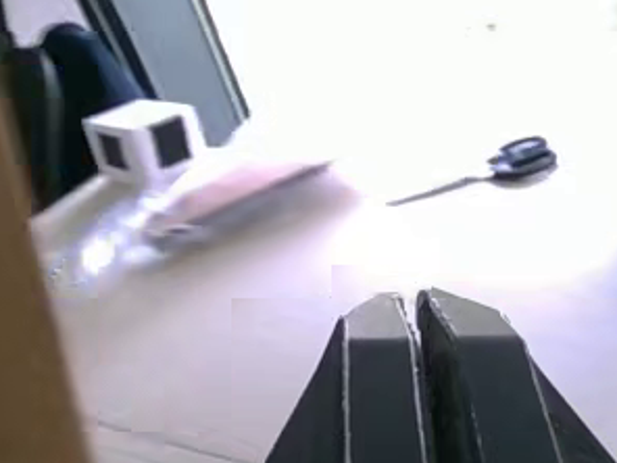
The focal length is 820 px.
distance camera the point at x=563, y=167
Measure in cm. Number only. 52.3
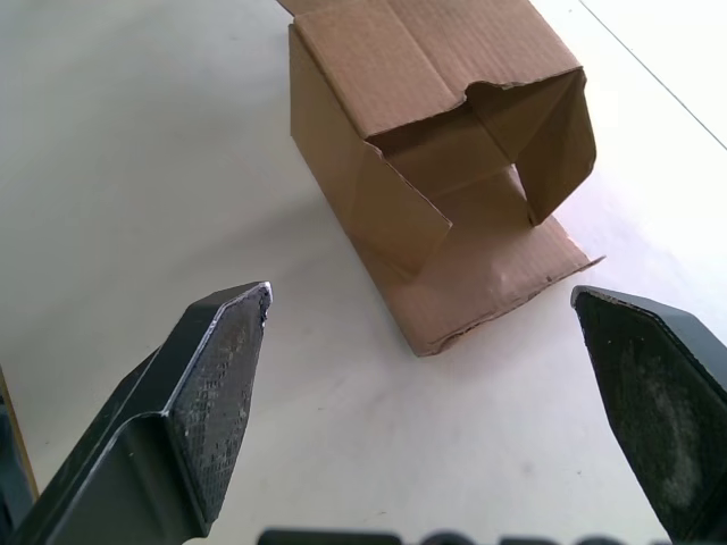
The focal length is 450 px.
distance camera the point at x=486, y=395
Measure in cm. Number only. 17.2
